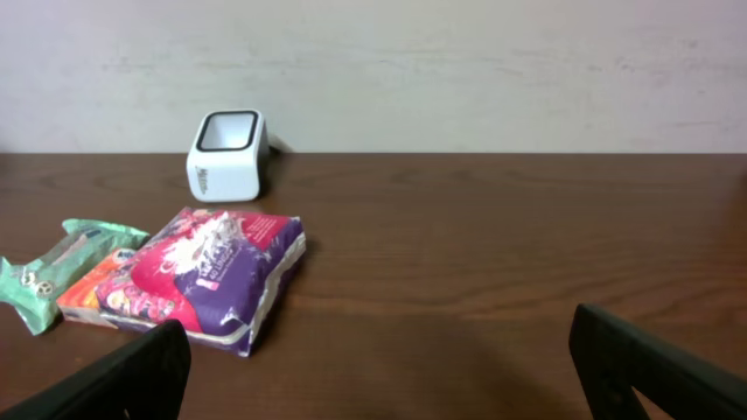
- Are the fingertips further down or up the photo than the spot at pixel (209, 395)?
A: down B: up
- B
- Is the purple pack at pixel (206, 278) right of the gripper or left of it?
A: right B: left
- B
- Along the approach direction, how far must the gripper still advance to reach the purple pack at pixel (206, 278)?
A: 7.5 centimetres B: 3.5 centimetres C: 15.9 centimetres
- C
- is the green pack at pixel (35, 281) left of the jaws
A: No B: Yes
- B
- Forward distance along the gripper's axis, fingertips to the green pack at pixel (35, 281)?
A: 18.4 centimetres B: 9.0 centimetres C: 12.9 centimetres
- A
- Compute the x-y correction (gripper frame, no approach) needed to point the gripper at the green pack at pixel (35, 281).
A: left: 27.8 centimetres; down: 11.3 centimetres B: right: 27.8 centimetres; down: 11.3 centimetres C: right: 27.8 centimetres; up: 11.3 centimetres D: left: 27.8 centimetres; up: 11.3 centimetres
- A
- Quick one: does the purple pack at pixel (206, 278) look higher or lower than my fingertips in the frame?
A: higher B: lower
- A
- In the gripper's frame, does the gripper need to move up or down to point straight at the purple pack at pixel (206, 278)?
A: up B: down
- B
